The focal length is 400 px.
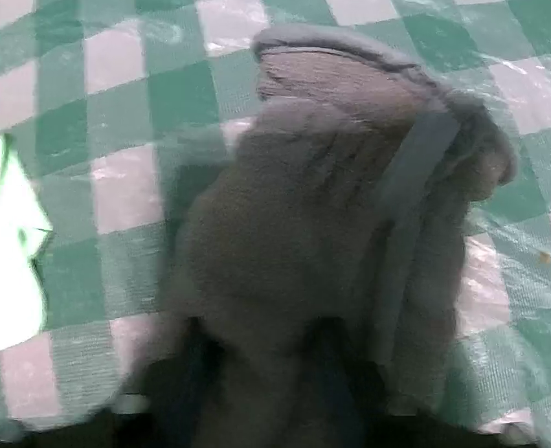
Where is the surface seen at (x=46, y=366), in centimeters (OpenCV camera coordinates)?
(-9.4, 5.8, 13.7)

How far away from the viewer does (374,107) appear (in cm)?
13.3

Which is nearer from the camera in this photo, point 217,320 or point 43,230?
point 217,320

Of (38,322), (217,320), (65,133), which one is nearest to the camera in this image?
(217,320)

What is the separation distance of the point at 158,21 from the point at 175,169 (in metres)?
0.079

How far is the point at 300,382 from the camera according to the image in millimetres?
120

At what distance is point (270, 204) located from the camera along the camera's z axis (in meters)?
0.127

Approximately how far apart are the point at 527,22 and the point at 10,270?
269mm

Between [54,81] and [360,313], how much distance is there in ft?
0.574

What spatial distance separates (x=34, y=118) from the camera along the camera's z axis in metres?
0.164

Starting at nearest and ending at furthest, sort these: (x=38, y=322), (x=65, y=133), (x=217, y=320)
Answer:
(x=217, y=320) < (x=38, y=322) < (x=65, y=133)

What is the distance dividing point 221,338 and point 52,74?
0.154 m

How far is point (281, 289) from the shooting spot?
123mm

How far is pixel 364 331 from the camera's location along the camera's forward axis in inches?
4.88

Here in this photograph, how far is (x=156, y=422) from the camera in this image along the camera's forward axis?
0.070m

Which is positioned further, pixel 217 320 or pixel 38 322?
pixel 38 322

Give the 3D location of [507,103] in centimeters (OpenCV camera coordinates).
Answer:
(10.0, -5.2, 14.5)

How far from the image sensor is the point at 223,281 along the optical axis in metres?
0.122

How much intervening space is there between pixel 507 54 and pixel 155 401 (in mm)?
190

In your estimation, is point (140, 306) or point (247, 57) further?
point (247, 57)

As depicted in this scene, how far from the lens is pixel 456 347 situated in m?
0.127

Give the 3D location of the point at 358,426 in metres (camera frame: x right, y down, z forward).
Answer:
(0.017, 0.040, 0.071)

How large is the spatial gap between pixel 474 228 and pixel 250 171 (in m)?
0.085
